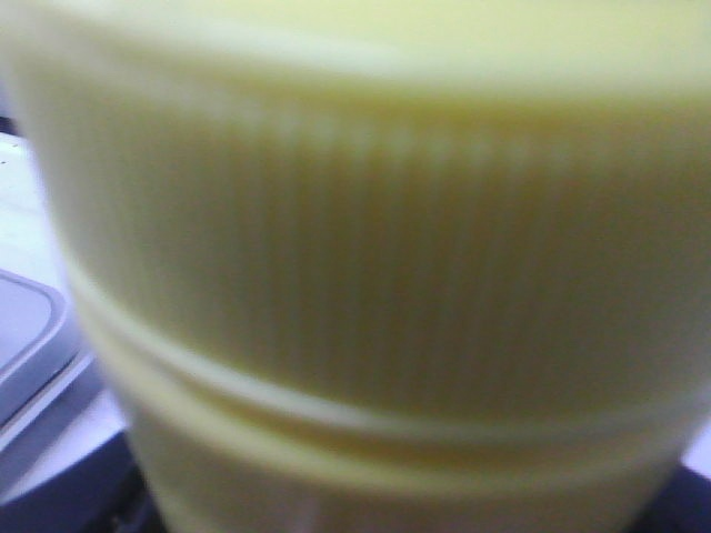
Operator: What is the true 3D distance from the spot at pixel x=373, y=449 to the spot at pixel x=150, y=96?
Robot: 12.2 cm
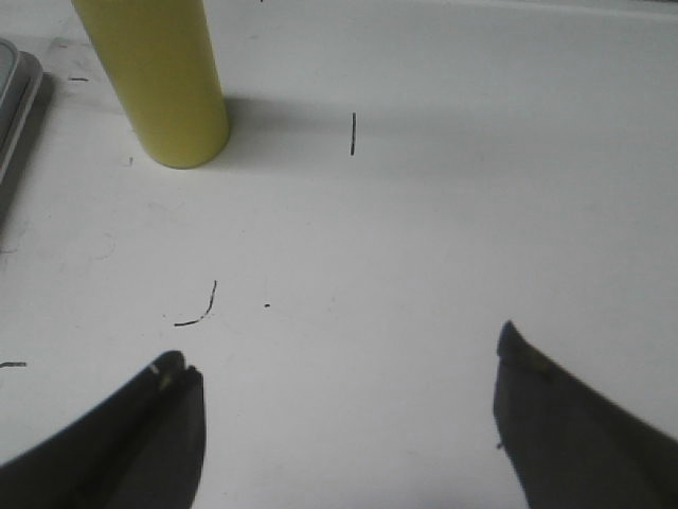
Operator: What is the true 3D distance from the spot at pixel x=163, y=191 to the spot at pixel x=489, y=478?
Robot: 27.0 cm
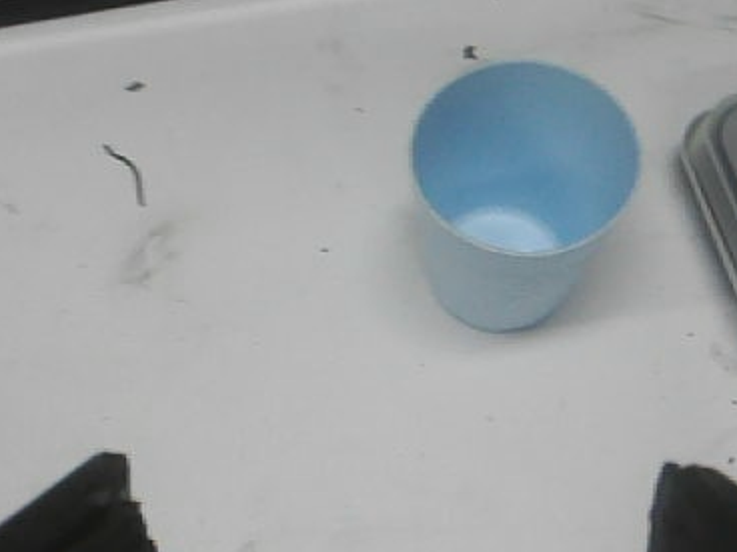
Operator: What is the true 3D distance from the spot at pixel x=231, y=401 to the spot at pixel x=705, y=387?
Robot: 17.8 cm
